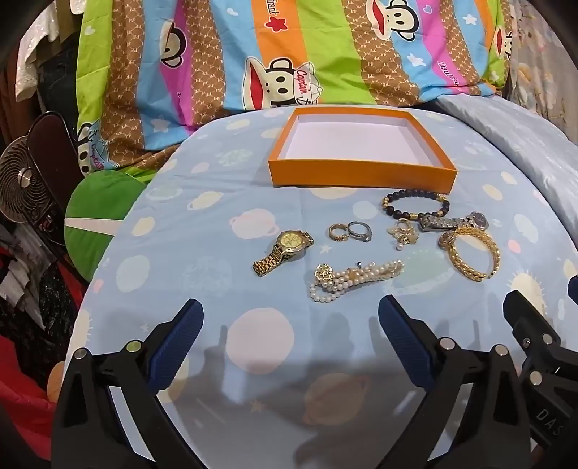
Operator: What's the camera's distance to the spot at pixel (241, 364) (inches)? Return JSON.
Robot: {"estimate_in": 4.9}
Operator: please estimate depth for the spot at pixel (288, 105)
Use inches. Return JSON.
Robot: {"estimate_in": 19.8}
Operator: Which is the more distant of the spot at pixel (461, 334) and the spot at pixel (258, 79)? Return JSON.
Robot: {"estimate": "spot at pixel (258, 79)"}
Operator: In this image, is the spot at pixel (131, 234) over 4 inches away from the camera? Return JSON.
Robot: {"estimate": true}
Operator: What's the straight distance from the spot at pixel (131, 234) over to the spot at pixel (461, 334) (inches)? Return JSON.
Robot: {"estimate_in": 13.7}
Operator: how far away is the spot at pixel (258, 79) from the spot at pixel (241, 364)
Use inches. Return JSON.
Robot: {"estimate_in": 24.2}
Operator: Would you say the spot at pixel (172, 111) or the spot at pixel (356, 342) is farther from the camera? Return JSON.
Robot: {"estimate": "spot at pixel (172, 111)"}
